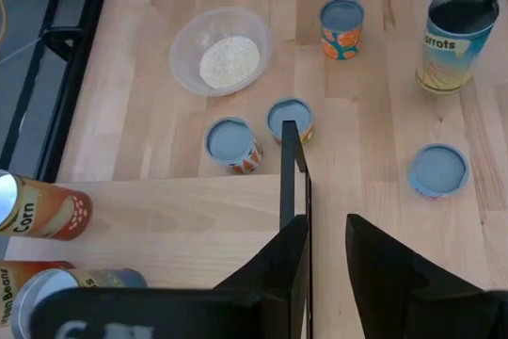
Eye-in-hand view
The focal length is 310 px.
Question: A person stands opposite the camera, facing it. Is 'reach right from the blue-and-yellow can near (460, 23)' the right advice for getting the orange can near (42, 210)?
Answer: yes

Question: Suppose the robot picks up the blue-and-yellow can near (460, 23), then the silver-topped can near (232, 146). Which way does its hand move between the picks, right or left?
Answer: left

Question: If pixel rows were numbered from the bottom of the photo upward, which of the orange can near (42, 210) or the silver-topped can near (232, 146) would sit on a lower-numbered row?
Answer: the orange can

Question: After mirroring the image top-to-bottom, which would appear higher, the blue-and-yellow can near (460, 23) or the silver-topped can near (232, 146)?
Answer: the silver-topped can

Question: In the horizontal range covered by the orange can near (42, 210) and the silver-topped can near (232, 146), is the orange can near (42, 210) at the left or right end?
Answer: left

